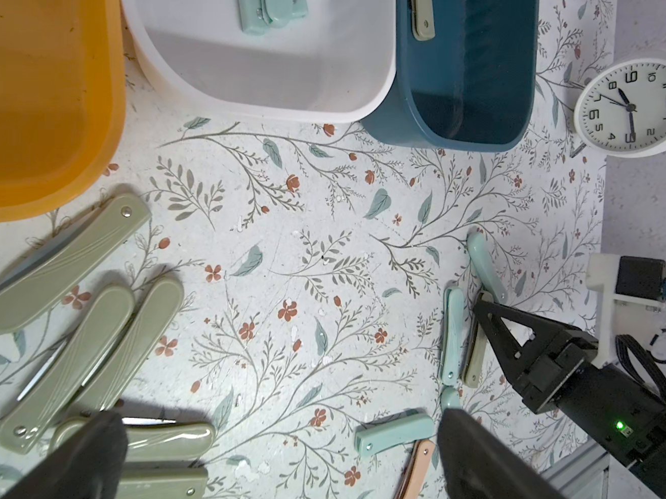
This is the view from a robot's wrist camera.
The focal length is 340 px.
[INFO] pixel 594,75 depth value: 49.4 centimetres.
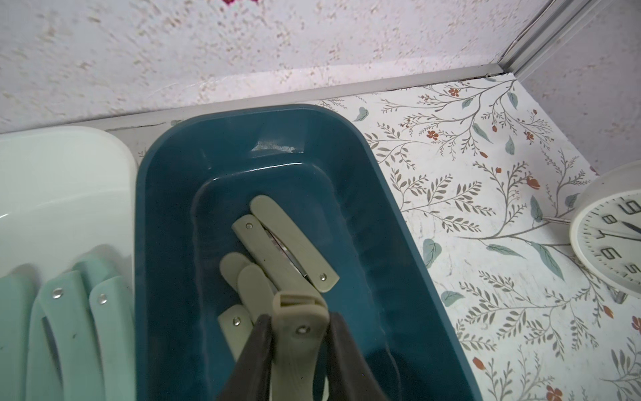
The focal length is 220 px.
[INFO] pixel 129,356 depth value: 15.0 centimetres.
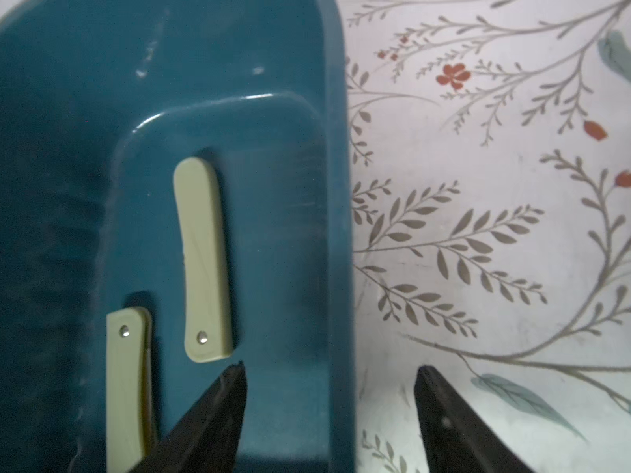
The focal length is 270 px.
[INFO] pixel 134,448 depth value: 13.0 centimetres.
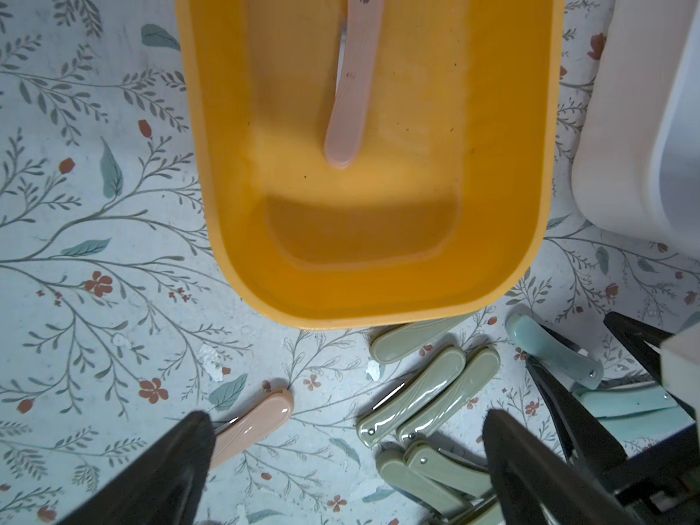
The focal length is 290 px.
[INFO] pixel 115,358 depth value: 20.4 centimetres.
